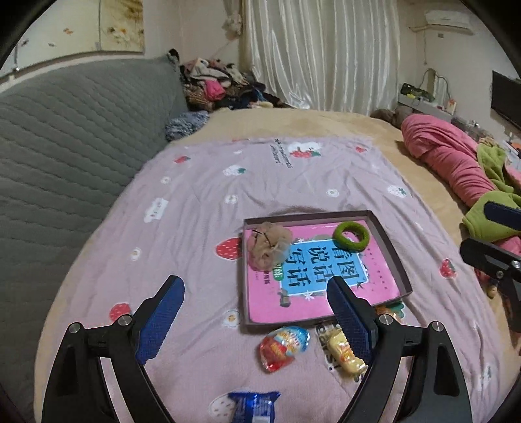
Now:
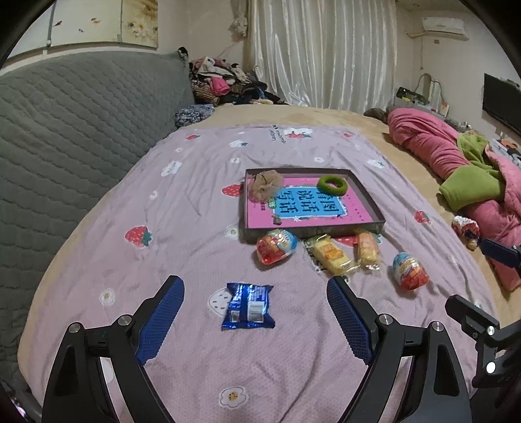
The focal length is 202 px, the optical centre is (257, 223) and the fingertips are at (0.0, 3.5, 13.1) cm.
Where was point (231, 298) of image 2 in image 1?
[234, 408]
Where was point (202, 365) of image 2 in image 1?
out of view
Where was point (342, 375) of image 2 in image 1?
out of view
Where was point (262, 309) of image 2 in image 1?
out of view
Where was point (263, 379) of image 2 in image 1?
out of view
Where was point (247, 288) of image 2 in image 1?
[251, 401]
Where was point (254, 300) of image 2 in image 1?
[259, 415]
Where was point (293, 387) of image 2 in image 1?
out of view
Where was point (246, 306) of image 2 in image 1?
[251, 420]
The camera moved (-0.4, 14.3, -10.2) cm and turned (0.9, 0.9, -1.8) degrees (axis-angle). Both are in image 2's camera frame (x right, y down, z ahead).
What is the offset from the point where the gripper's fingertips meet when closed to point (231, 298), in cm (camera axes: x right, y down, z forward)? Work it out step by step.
In image 1: (234, 408)
Lens distortion: too large to triangulate
Depth by eye ≈ 28.9 cm
Right of the camera ≈ -4.0 cm
Down from the camera ≈ 11.5 cm
From the fingertips = (right, down, depth) − fingertips = (-4.0, 11.5, 28.9) − (0.0, 3.5, 13.1) = (-4.0, 8.0, 15.8) cm
If I closed now, would that point be between the fingertips? no
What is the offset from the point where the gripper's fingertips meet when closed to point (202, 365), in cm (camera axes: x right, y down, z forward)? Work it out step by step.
In image 1: out of view, so can't triangulate
Depth by eye ≈ 20.8 cm
Right of the camera ≈ -7.2 cm
Down from the camera ≈ 18.7 cm
From the fingertips = (right, down, depth) − fingertips = (-7.2, 18.7, 20.8) − (0.0, 3.5, 13.1) = (-7.2, 15.2, 7.7) cm
If I closed now, would that point be between the fingertips? no
